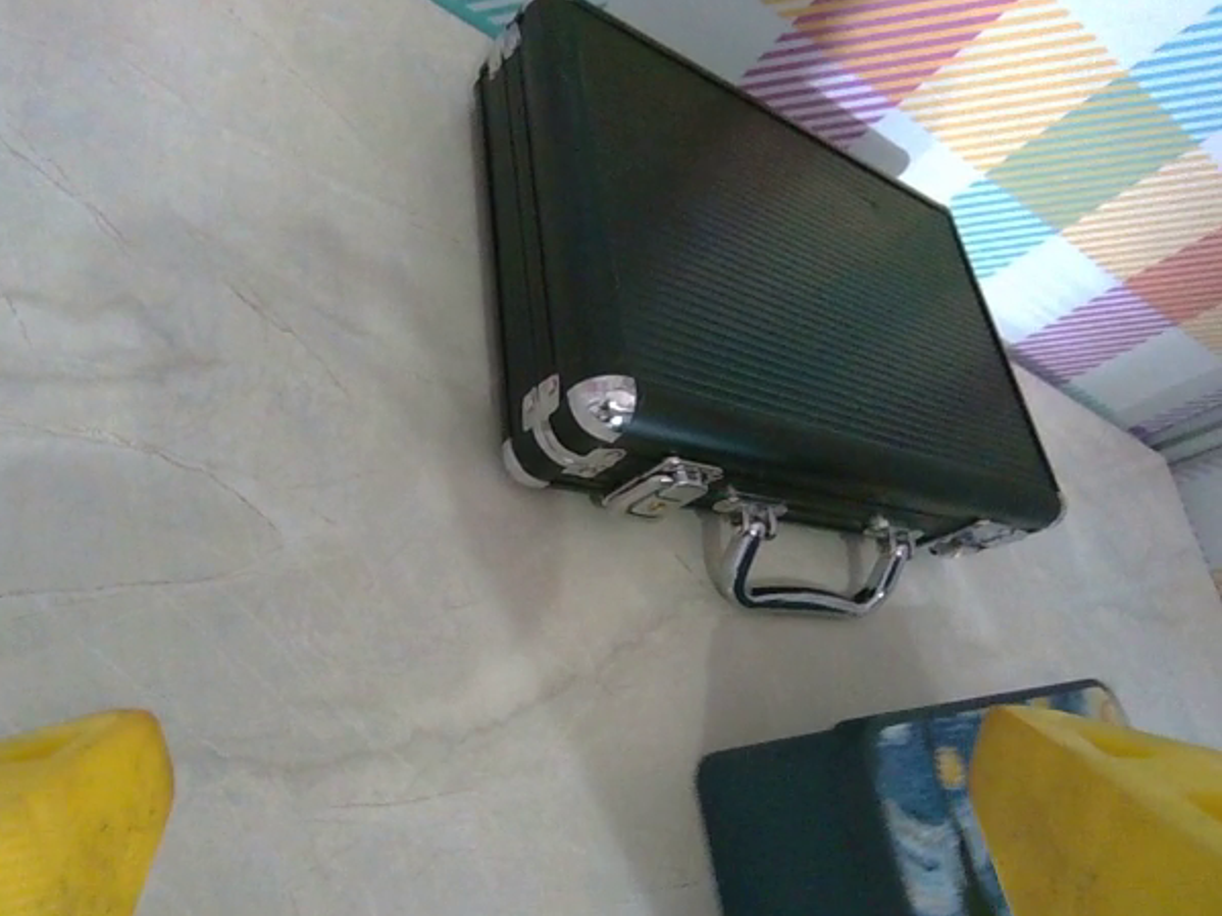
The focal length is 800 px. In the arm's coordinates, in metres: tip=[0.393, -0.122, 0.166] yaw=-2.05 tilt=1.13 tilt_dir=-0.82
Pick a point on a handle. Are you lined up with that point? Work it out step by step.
Handle: at (821, 602)
Spot straight below the gripper: (221, 862)
Offset right in the picture: about 0.223 m
Offset up in the picture: about 0.110 m
Picture right, in the arm's axes = (cos(yaw), sin(yaw)) = (cos(-2.05), sin(-2.05)) = (-0.461, -0.887)
Picture up, in the arm's axes = (-sin(yaw), cos(yaw)) = (0.887, -0.461)
Move = offset right * picture right + offset up * picture up = 0.223 * (-0.461, -0.887) + 0.110 * (0.887, -0.461) = (-0.005, -0.249) m
New position = tip + move = (0.393, -0.122) + (-0.005, -0.249) = (0.388, -0.371) m
Length of the move = sqrt((-0.005)^2 + (-0.249)^2) = 0.249 m
Lined up (within 0.02 m)? 0.249 >= 0.02, so no
